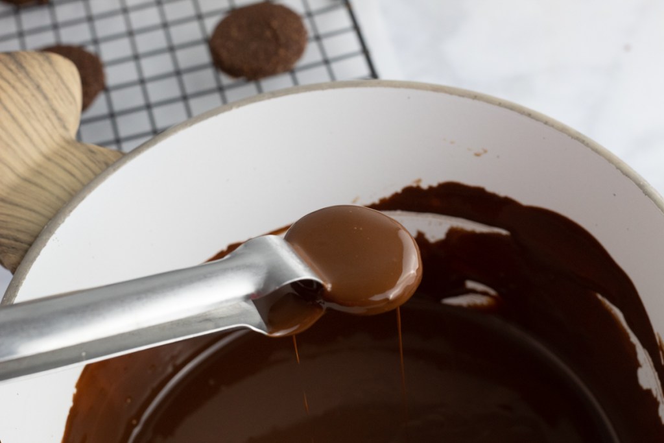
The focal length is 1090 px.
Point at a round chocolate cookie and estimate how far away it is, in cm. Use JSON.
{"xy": [84, 70], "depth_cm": 53.3}
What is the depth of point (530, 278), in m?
0.439
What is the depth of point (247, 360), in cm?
45.6
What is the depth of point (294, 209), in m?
0.435
